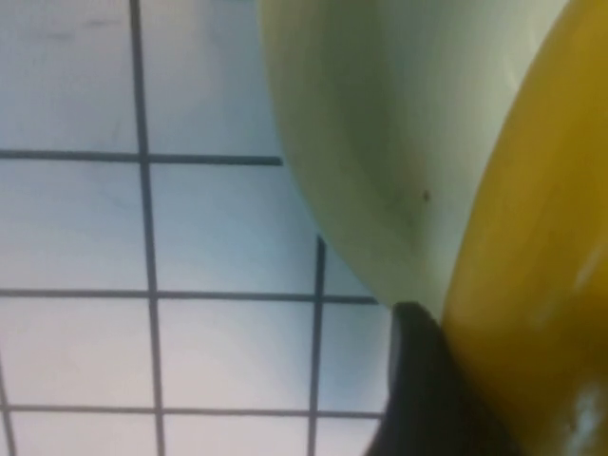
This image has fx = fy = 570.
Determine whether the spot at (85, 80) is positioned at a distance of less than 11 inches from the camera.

yes

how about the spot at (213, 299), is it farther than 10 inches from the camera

no

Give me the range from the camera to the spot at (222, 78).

Its depth is about 6 inches.

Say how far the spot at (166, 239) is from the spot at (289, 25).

3 inches or so.

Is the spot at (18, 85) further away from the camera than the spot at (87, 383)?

no

